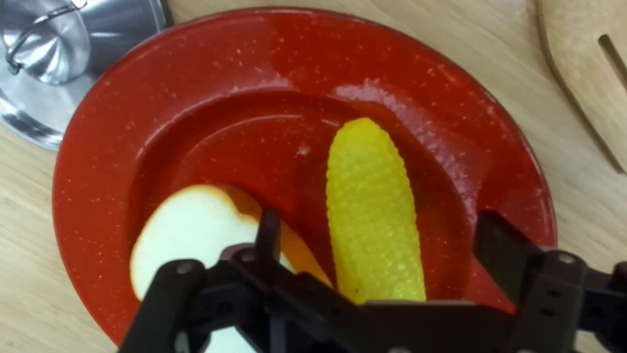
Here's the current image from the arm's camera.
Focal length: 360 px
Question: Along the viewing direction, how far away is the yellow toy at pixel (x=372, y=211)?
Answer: 15.6 centimeters

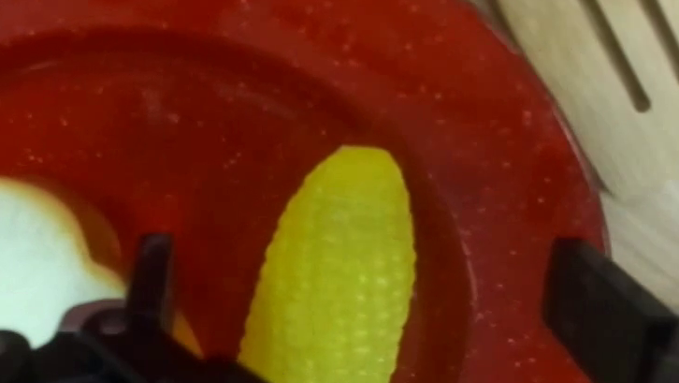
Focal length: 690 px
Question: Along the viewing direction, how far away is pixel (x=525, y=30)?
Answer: 18.0 centimeters

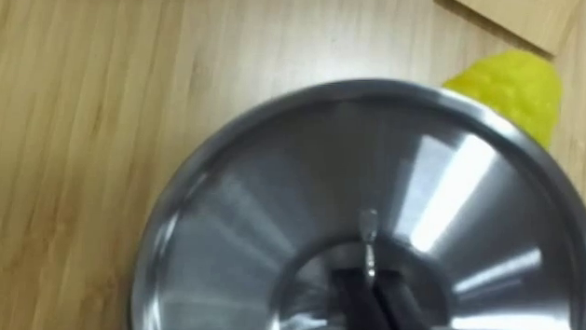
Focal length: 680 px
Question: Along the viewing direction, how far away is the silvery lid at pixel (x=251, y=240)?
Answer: 17.1 centimeters

